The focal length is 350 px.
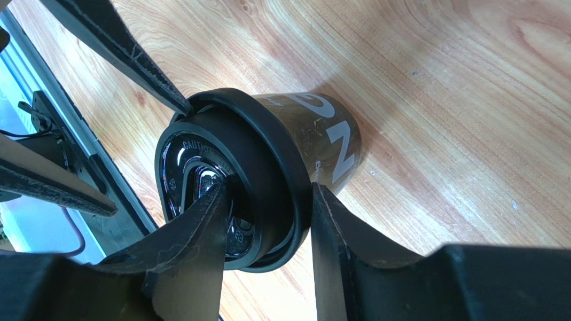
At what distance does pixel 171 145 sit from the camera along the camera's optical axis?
0.154m

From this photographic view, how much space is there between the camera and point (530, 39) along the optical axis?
15.7 cm

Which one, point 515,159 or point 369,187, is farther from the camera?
point 369,187

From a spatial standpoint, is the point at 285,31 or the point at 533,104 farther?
the point at 285,31

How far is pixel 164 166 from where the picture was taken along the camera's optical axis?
16.3 cm

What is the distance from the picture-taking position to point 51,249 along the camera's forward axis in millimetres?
664

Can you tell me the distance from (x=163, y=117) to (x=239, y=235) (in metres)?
0.226

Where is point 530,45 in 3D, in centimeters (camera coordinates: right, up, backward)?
(11.0, 5.2, -15.7)

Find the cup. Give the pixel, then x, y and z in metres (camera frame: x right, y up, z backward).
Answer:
(329, 129), at (0.023, 0.016, -0.179)

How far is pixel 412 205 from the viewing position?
21.1 cm

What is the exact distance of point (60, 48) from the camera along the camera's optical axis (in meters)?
0.423

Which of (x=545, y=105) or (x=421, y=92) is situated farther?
(x=421, y=92)

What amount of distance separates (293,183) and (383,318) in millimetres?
78

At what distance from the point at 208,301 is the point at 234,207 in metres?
0.049

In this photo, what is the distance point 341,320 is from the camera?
7.4 centimetres

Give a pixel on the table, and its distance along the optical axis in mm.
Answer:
(453, 56), 176 mm

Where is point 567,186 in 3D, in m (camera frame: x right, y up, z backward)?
(0.130, -0.012, -0.165)

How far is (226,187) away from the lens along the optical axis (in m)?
0.137

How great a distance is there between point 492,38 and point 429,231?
0.110 meters
